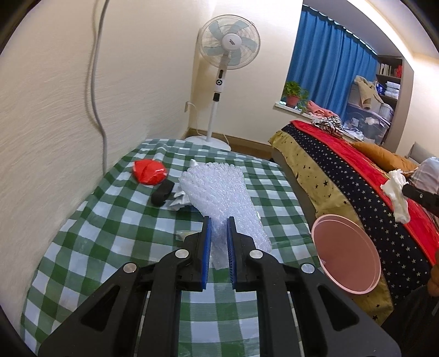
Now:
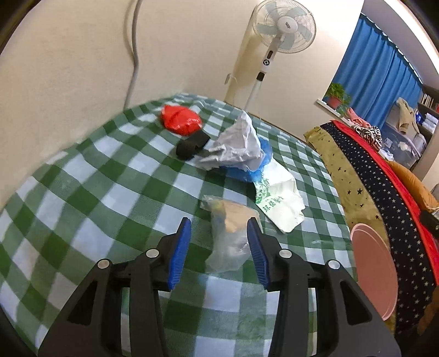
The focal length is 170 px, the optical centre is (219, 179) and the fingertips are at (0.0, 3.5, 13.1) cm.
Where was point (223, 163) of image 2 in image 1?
[186, 204]
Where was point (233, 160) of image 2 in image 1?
[192, 201]
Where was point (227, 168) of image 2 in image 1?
[190, 206]
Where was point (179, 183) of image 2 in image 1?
[159, 225]
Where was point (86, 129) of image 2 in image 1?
[81, 197]
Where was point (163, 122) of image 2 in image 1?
[136, 178]
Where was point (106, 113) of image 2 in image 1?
[92, 181]
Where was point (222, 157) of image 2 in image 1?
[183, 201]
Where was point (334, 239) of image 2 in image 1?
[291, 237]
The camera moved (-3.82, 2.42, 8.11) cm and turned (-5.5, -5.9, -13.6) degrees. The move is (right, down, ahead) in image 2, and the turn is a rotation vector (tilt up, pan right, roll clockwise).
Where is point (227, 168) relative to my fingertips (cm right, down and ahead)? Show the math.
Same point in image 1: (190, 206)
Lens distortion: small
Corrected for the turn = (190, 206) rotated by (5.5, 5.9, 13.6) degrees = (204, 184)
Shift in x = 204 - 227 = -23 px
Pixels from centre = 204 - 219 = -15 px
Depth = (focal length * move right - pixels from centre * move ahead) / shift = (170 * (-3.82) - (-15) * 8.11) / (-23) = (-649.4 - (-121.65)) / (-23) = -527.75 / (-23) = 22.9 cm
Right of the camera = (x - centre x) * depth / focal length = (227 - 219) * 22.9 / 170 = 1.1 cm
Down from the camera = (y - centre y) * depth / focal length = (168 - 179) * 22.9 / 170 = -1.5 cm
Offset = (right, down, depth) - fingertips = (1.1, -1.5, 22.9) - (0.0, 3.5, 13.1) = (1.1, -5.0, 9.8) cm
Between the fingers? no
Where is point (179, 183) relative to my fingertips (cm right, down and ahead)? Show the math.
Same point in image 1: (159, 225)
Lens distortion: too large to triangulate
Estimated depth ~ 19.4 cm
Right of the camera = (x - centre x) * depth / focal length = (179 - 219) * 19.4 / 170 = -4.6 cm
Down from the camera = (y - centre y) * depth / focal length = (183 - 179) * 19.4 / 170 = 0.5 cm
Offset = (right, down, depth) - fingertips = (-4.6, 0.5, 19.4) - (0.0, 3.5, 13.1) = (-4.6, -3.0, 6.3) cm
Between the fingers? no
